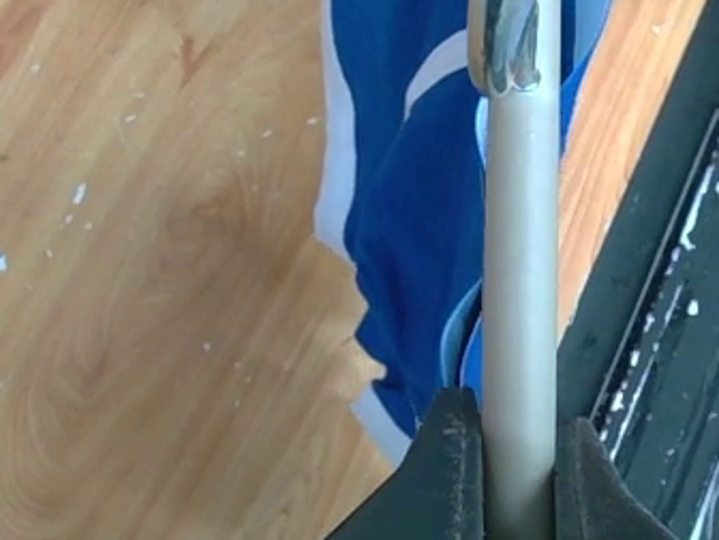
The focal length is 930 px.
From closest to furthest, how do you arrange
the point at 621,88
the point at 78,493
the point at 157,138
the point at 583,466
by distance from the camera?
the point at 583,466 < the point at 78,493 < the point at 157,138 < the point at 621,88

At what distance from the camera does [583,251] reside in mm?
434

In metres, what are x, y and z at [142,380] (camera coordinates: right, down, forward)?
(-0.084, 0.044, 0.387)

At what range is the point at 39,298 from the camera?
386 mm

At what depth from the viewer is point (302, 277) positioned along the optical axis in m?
0.406

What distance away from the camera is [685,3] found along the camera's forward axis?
47.4 centimetres

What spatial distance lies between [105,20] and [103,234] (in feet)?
0.298

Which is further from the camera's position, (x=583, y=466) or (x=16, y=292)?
(x=16, y=292)

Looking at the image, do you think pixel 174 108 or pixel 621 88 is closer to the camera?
pixel 174 108

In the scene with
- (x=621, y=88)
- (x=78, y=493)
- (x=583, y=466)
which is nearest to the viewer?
(x=583, y=466)

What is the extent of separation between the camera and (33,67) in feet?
1.324

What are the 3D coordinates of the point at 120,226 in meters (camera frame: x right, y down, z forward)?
(-0.093, -0.017, 0.397)

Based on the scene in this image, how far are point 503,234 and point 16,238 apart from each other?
308mm

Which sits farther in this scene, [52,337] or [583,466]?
[52,337]

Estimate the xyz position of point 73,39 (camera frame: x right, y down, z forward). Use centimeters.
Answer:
(-11.4, -9.3, 40.9)

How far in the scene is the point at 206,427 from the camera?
0.387 m

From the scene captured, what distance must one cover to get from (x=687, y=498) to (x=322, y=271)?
0.202 m

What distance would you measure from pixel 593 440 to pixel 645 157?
361mm

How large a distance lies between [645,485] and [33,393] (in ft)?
0.865

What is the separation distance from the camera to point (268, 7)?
1.404 feet

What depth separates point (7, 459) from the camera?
372mm

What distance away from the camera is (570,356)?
16.77 inches

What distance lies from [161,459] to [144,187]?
0.111 m
